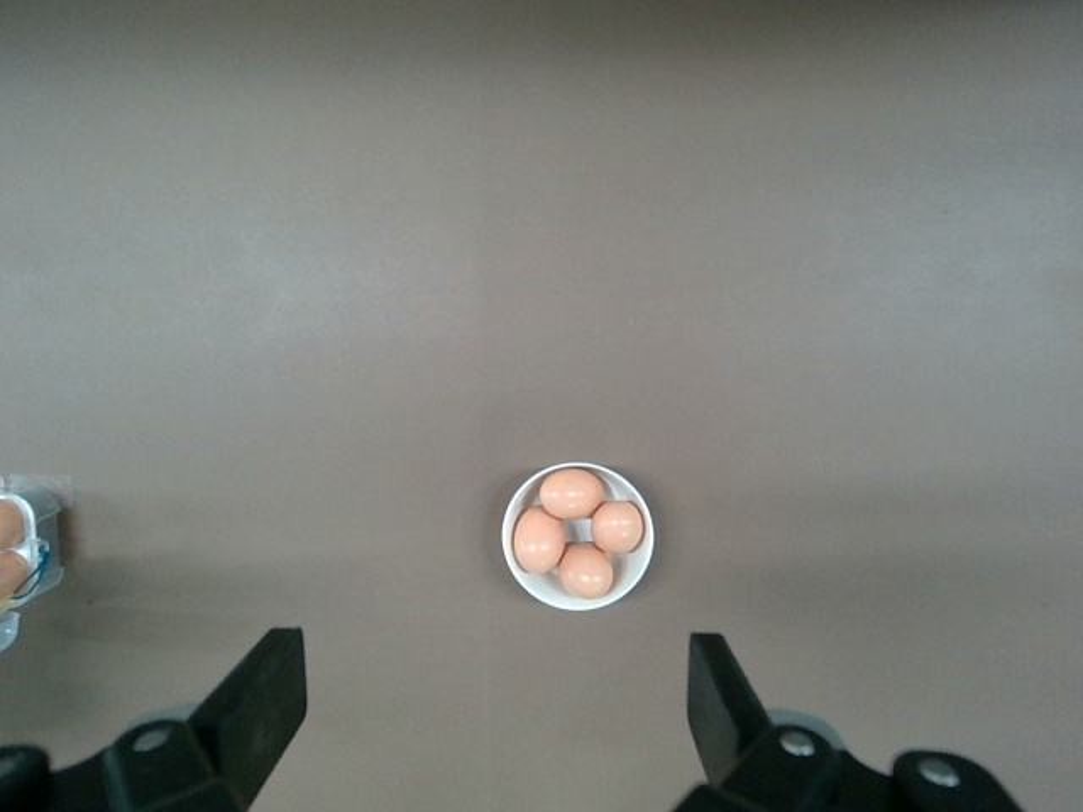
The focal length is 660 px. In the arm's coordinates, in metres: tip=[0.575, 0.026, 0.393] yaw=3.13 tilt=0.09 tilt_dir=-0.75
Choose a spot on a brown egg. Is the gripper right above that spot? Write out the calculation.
Brown egg: at (572, 491)
Where the gripper would land: (560, 452)
Offset right in the picture ≈ 0.011 m
Offset up in the picture ≈ -0.025 m
Picture right, in the arm's axes = (cos(yaw), sin(yaw)) = (cos(3.13), sin(3.13)) = (-1.000, 0.012)
Picture up, in the arm's axes = (-sin(yaw), cos(yaw)) = (-0.012, -1.000)
Move = offset right · picture right + offset up · picture up = 0.011 · (-1.000, 0.012) + (-0.025) · (-0.012, -1.000) = (-0.011, 0.025) m
Goal = tip + move = (0.575, 0.026) + (-0.011, 0.025) = (0.564, 0.051) m
Length of the move = √((-0.011)² + 0.025²) = 0.027 m
Lined up (within 0.02 m)? 0.027 ≥ 0.02, so no
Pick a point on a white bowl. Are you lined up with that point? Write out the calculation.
White bowl: at (544, 584)
Where the gripper would land: (560, 452)
Offset right in the picture ≈ -0.013 m
Offset up in the picture ≈ -0.102 m
Picture right, in the arm's axes = (cos(yaw), sin(yaw)) = (cos(3.13), sin(3.13)) = (-1.000, 0.012)
Picture up, in the arm's axes = (-sin(yaw), cos(yaw)) = (-0.012, -1.000)
Move = offset right · picture right + offset up · picture up = -0.013 · (-1.000, 0.012) + (-0.102) · (-0.012, -1.000) = (0.014, 0.102) m
Goal = tip + move = (0.575, 0.026) + (0.014, 0.102) = (0.589, 0.128) m
Length of the move = √(0.014² + 0.102²) = 0.103 m
Lined up (within 0.02 m)? 0.103 ≥ 0.02, so no
